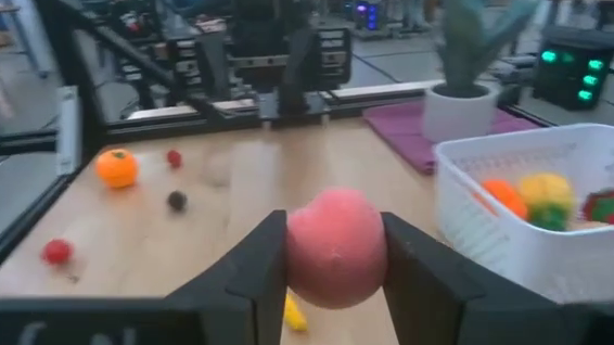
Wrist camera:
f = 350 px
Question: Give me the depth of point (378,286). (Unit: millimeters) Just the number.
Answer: 96

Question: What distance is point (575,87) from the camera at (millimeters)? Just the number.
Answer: 2946

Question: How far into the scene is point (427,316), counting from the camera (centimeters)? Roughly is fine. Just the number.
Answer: 7

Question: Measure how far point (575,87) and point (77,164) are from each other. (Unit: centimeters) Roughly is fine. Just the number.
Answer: 360

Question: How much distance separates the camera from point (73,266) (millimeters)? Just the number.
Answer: 350

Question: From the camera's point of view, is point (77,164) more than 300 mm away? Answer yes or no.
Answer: Yes.

